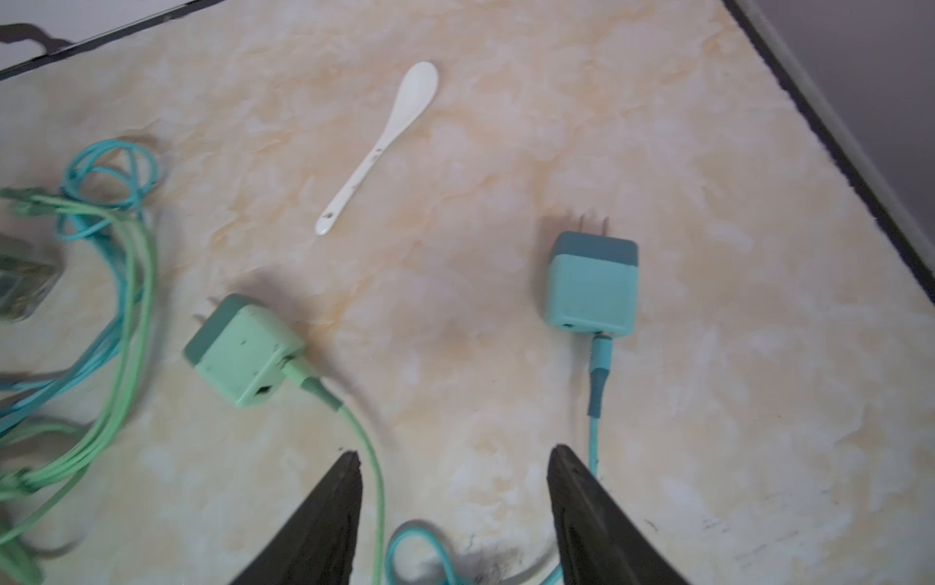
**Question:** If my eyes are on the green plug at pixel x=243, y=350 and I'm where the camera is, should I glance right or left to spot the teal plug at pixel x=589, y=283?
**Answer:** Right

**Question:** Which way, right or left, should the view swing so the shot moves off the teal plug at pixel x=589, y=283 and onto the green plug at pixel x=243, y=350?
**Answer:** Left

